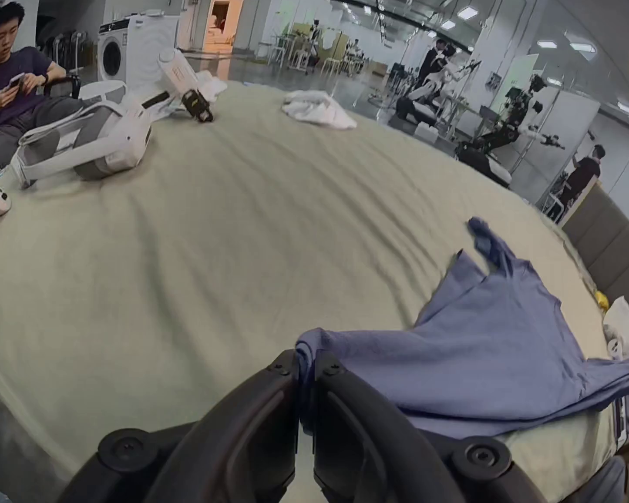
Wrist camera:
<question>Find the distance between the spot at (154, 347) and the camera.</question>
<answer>Maybe 17.3 cm.</answer>
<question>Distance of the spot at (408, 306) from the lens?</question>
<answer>27.9 cm or so.</answer>
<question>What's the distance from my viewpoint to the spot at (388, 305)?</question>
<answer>I'd say 27.4 cm.</answer>
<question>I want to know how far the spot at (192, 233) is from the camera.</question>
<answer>It's roughly 26.7 cm from the lens.</answer>
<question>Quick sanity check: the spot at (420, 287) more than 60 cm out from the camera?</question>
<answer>No.</answer>
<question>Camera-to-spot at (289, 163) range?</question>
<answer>Roughly 43.5 cm from the viewpoint.</answer>
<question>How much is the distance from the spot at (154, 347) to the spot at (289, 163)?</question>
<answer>My estimate is 37.0 cm.</answer>
